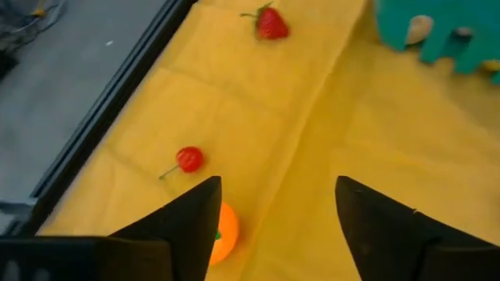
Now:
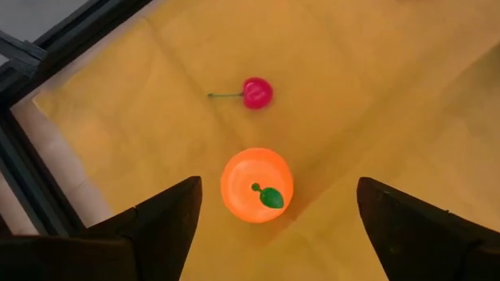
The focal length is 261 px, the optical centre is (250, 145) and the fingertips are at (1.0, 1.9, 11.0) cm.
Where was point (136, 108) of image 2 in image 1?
[110, 213]
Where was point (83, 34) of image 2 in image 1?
[62, 174]
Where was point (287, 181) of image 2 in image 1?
[231, 221]
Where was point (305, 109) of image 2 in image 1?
[234, 153]
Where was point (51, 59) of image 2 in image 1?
[41, 202]
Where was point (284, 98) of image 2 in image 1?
[216, 153]
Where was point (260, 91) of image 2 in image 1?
[190, 157]
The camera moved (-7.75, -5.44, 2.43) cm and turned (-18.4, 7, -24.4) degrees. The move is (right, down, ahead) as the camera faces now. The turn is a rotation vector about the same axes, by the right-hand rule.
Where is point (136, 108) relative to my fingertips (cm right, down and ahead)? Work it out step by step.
Same point in image 1: (110, 213)
Lens distortion: small
Without the rotation = (110, 213) rotated by (18.4, -7, 24.4) degrees = (66, 56)
Disparity in x = 66 - 136 = -70 px
Pixels from centre = 66 - 250 = -184 px
Depth = (focal length × move right - pixels from centre × move ahead) / disparity = (261 × (-7.75) - (-184) × 2.43) / (-70) = (-2022.75 - (-447.12)) / (-70) = -1575.63 / (-70) = 22.5 cm
Right of the camera = (x - centre x) × depth / focal length = (136 - 250) × 22.5 / 261 = -9.8 cm
Down from the camera = (y - centre y) × depth / focal length = (108 - 145) × 22.5 / 261 = -3.2 cm
Offset = (right, down, depth) - fingertips = (-9.8, -3.2, 22.5) - (1.0, 1.9, 11.0) = (-10.8, -5.1, 11.5) cm
Between the fingers? no
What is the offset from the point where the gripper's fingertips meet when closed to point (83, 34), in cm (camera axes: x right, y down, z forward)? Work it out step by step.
Same point in image 1: (62, 174)
Lens distortion: small
Without the rotation = (62, 174) rotated by (18.4, -7, 24.4) degrees = (18, -14)
Disparity in x = 18 - 83 = -65 px
Pixels from centre = 18 - 250 = -232 px
Depth = (focal length × move right - pixels from centre × move ahead) / disparity = (261 × (-7.75) - (-232) × 2.43) / (-65) = (-2022.75 - (-563.76)) / (-65) = -1458.99 / (-65) = 22.4 cm
Right of the camera ≈ -14.5 cm
Down from the camera ≈ -9.7 cm
Offset = (right, down, depth) - fingertips = (-14.5, -9.7, 22.4) - (1.0, 1.9, 11.0) = (-15.5, -11.6, 11.4) cm
Between the fingers? no
